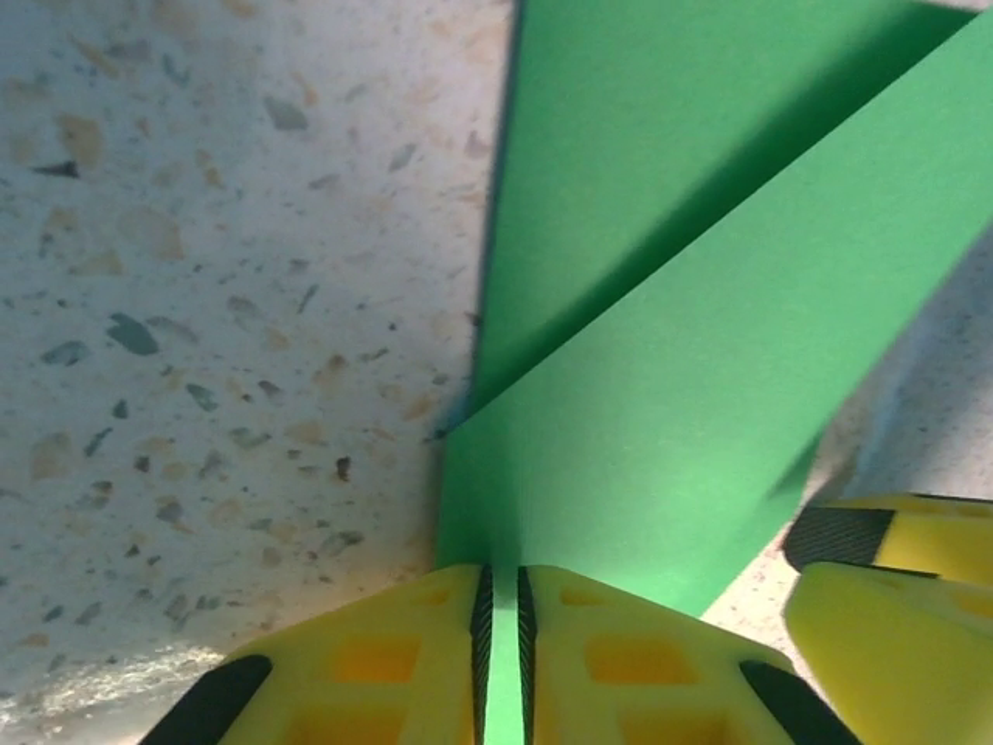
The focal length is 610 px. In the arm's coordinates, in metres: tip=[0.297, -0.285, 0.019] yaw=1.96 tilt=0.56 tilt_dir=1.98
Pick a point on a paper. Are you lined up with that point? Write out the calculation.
Paper: pixel (683, 357)
Where the gripper would land: (483, 567)
Gap right in the picture ~ 0.042 m
Gap up in the picture ~ 0.026 m
Picture right, in the arm's axes = (cos(yaw), sin(yaw)) = (cos(1.96), sin(1.96)) = (-0.379, 0.925)
Picture up, in the arm's axes = (-sin(yaw), cos(yaw)) = (-0.925, -0.379)
Move = gap right * picture right + gap up * picture up = 0.042 * (-0.379, 0.925) + 0.026 * (-0.925, -0.379) = (-0.040, 0.029) m
Goal = tip + move = (0.297, -0.285) + (-0.040, 0.029) = (0.257, -0.256) m
Distance to move = sqrt((-0.040)**2 + 0.029**2) = 0.049 m
Lined up (within 0.02 m)? 0.049 >= 0.02, so no
